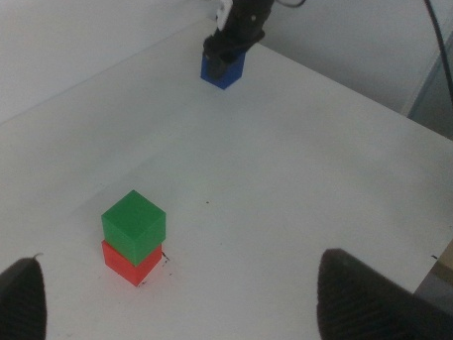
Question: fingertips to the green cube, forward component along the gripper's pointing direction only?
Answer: 318 millimetres.

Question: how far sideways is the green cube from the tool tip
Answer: 38 millimetres left.

